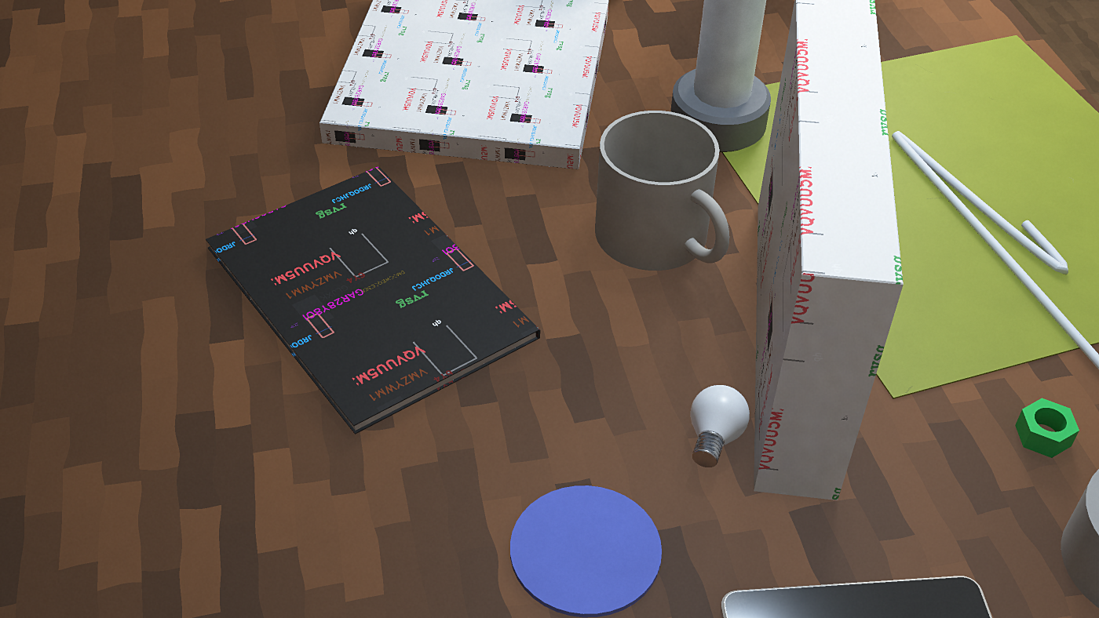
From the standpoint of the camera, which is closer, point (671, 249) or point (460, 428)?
point (460, 428)

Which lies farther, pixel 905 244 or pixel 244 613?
pixel 905 244

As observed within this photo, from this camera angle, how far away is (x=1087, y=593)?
0.75 m

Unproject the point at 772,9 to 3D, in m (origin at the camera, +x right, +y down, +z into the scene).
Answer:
(0.210, -0.282, 1.198)

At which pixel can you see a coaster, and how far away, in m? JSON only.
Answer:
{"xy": [586, 551], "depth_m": 0.768}

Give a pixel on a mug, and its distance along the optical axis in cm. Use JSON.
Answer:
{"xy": [659, 209], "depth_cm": 90.3}

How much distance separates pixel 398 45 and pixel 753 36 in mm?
313

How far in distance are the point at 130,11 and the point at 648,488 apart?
69.9 cm

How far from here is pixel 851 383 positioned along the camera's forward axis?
723 millimetres

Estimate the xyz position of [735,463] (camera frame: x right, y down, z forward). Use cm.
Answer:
(12.0, 10.0, 82.2)

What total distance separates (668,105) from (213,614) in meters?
0.58

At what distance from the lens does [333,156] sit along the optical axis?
3.390ft

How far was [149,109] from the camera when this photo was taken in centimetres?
107.3

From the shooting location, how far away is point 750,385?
0.87m

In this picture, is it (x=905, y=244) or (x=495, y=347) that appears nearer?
(x=495, y=347)

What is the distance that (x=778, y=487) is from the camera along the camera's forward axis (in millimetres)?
798

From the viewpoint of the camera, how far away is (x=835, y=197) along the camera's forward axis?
71.1 cm

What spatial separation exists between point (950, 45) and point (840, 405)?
0.55m

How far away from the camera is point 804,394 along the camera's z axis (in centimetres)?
73.4
